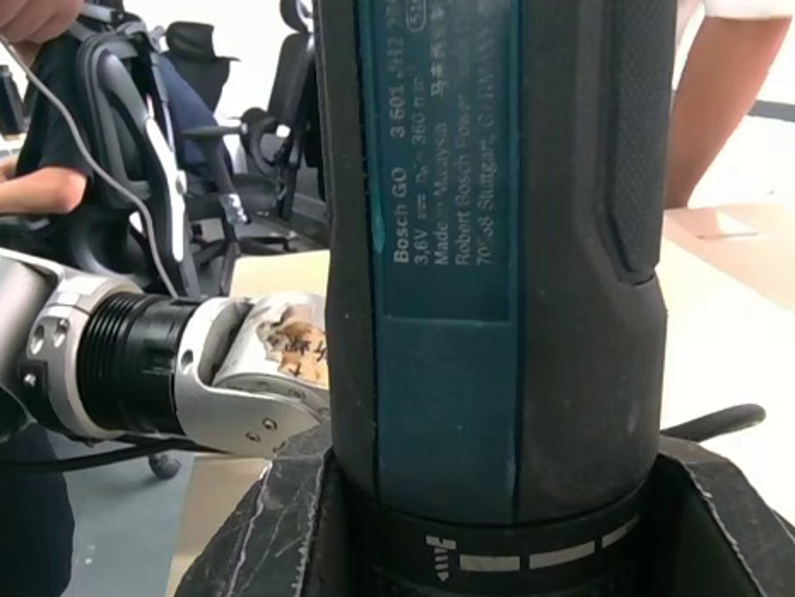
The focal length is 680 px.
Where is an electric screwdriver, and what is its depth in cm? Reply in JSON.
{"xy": [496, 91], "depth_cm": 5.9}
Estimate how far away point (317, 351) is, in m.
0.243
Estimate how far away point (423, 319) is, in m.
0.065
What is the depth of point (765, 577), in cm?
6.1
